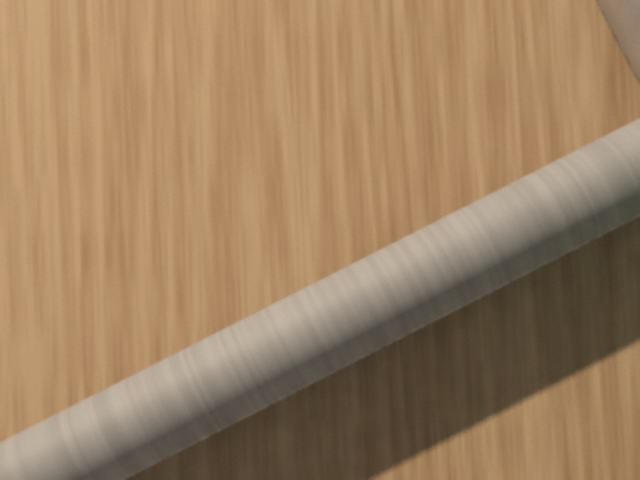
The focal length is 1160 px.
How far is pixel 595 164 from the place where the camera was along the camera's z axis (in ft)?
1.055

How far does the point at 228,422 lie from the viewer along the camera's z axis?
1.052 ft

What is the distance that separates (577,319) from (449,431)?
0.164 ft

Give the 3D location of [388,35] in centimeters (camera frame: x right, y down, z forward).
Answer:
(2.1, -6.1, 34.8)

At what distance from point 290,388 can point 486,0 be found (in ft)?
0.427

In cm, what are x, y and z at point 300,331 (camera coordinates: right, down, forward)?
(-0.5, 2.5, 31.6)

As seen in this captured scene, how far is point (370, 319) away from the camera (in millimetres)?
317

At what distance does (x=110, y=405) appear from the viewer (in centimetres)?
31.6

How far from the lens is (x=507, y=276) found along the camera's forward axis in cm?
32.3

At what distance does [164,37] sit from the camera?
1.140 feet

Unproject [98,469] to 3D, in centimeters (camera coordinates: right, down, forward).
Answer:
(-6.0, 6.2, 31.4)

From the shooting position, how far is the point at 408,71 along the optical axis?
347 millimetres

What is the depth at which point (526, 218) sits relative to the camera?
31.9cm

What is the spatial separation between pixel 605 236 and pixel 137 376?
0.142 metres

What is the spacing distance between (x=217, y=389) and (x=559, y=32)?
0.147m

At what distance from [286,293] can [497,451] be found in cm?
7.7

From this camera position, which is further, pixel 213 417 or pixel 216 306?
pixel 216 306

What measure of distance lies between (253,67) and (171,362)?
0.092 metres

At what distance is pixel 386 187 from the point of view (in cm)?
34.5

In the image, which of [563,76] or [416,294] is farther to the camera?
[563,76]

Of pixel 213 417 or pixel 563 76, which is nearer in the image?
pixel 213 417
